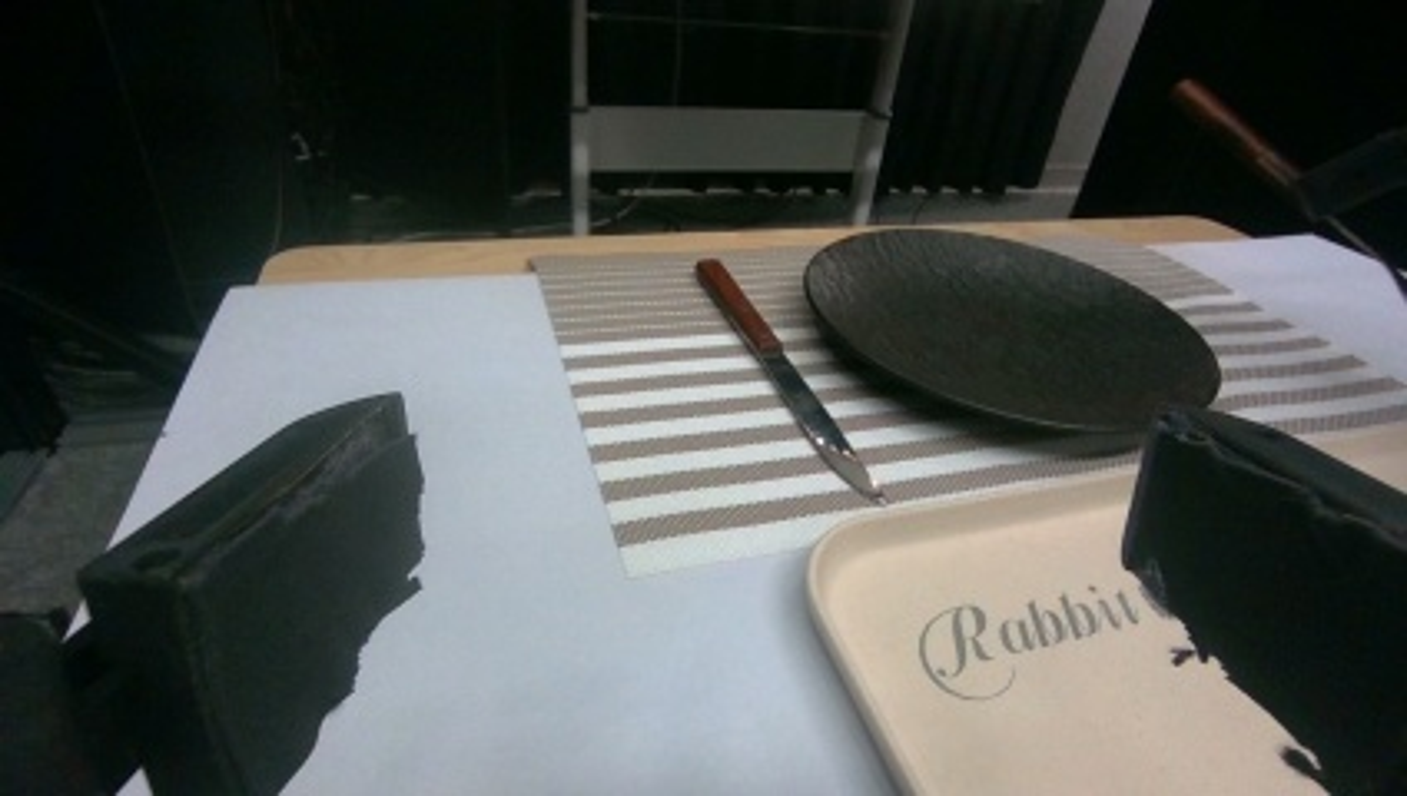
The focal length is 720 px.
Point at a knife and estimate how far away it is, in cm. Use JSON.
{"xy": [781, 376], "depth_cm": 34.0}
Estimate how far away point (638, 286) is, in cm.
41.3
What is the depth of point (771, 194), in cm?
235.3
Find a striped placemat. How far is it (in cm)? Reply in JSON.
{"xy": [665, 432], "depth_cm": 30.4}
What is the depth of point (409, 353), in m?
0.338
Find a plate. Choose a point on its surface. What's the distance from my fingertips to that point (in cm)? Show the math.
Where the fingertips would meet: at (765, 447), depth ≈ 11.4 cm
Plate: at (1013, 326), depth ≈ 39.4 cm
Forward = object depth − fingertip depth = 39.4 − 11.4 = 28.0 cm
Right of the fingertips ≈ 16.0 cm
Down from the fingertips ≈ -4.7 cm
Distance = √(forward² + right² + down²) = √(28.0² + 16.0² + (-4.7)²) = 32.6 cm
